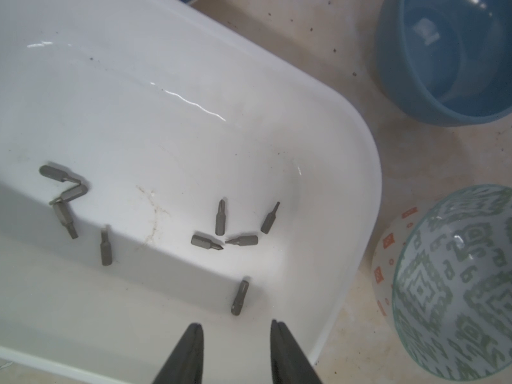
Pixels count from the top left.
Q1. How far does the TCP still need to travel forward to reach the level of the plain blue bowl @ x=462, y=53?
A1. around 5.7 inches

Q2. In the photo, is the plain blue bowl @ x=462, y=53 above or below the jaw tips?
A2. above

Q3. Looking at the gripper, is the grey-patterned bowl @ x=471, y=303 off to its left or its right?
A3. right

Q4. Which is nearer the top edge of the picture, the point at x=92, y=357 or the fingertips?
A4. the fingertips

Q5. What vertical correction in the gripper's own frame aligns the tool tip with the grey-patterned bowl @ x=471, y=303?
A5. down by 2.1 inches

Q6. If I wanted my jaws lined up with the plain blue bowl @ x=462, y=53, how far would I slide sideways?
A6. right by 6.8 inches

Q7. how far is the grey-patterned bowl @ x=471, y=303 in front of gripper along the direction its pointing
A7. around 2.3 inches

